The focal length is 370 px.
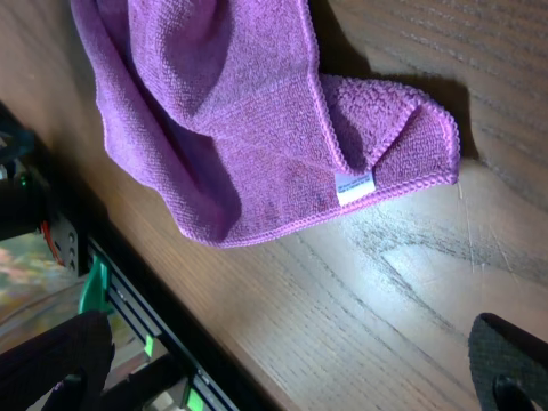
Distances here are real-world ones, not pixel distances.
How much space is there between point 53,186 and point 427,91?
0.378 metres

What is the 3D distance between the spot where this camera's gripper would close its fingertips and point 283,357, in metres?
0.154

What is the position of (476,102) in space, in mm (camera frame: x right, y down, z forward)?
(72, -37, 129)

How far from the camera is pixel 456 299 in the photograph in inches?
5.97

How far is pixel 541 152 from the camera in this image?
4.71 inches

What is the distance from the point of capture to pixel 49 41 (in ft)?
1.141

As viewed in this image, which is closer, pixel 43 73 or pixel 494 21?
pixel 494 21

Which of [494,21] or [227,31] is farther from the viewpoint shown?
[227,31]

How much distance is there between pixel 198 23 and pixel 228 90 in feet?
0.129

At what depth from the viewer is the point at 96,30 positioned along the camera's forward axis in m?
0.226

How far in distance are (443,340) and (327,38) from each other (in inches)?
5.60

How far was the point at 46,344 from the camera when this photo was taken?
0.241 feet

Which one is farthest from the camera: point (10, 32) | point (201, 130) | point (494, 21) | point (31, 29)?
point (10, 32)

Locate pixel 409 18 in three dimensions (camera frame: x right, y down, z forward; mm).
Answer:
(51, -70, 137)

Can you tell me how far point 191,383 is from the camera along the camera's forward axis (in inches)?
11.41

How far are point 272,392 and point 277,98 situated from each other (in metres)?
0.196

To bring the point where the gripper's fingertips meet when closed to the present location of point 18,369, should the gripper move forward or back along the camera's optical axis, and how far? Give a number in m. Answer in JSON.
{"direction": "back", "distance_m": 0.029}

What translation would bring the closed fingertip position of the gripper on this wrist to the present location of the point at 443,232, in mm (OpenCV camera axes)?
(66, -23, 54)

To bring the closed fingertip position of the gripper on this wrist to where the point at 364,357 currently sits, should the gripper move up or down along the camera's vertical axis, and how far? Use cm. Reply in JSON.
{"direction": "down", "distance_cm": 4.5}

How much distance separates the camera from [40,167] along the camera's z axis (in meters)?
0.409

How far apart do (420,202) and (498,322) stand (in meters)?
0.074

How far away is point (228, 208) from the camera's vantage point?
22.5 cm

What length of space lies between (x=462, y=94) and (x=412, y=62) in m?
0.023

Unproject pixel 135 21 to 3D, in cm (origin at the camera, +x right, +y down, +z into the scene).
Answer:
(-7.9, -10.5, 21.2)

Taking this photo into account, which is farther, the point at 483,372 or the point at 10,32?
the point at 10,32

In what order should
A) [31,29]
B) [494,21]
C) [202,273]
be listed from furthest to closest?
[31,29]
[202,273]
[494,21]

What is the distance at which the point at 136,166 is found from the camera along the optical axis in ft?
0.738
